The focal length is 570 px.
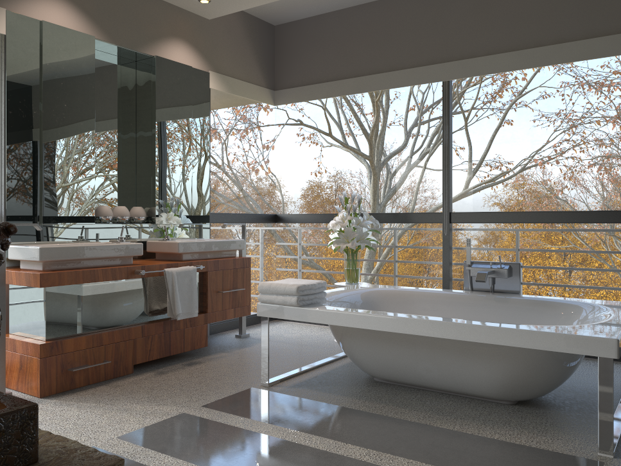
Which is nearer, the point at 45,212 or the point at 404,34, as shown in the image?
the point at 45,212

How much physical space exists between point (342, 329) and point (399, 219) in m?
1.85

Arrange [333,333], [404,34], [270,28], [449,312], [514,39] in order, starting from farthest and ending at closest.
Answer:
1. [270,28]
2. [404,34]
3. [514,39]
4. [449,312]
5. [333,333]

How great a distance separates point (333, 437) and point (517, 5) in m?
3.58

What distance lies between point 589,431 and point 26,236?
3385 millimetres

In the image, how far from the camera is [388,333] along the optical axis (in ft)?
10.6

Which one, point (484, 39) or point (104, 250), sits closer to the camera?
point (104, 250)

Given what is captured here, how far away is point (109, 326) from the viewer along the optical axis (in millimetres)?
3653

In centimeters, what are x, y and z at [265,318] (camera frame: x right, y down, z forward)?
(-27, 52, 347)

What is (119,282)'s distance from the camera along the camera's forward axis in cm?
371

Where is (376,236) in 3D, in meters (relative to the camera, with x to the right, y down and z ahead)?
(2.08, 0.11, 18.11)

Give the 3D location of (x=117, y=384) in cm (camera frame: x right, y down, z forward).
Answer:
(-118, 93, 350)

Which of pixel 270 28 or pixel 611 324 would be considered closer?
pixel 611 324

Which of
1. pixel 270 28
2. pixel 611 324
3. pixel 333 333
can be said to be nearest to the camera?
pixel 611 324

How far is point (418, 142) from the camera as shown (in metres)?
6.92

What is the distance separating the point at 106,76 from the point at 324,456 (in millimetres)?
3304

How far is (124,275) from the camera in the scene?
369 centimetres

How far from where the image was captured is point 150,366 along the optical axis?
12.9ft

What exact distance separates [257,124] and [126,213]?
13291mm

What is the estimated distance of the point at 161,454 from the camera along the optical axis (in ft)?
8.06

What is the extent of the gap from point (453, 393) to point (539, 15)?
293 cm

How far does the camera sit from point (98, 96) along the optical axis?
14.1 feet

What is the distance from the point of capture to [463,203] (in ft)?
21.1
